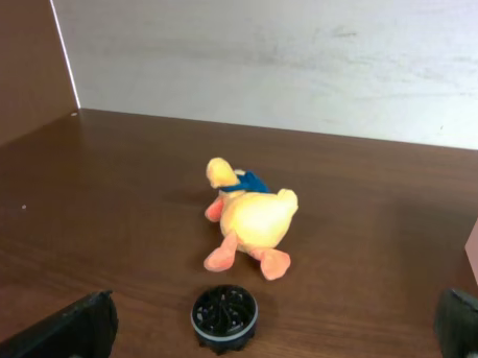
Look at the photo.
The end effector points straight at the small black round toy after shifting 4.0 centimetres left and 12.8 centimetres down.
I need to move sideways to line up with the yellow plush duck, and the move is 2.4 centimetres left.
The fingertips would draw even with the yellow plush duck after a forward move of 20.9 centimetres.
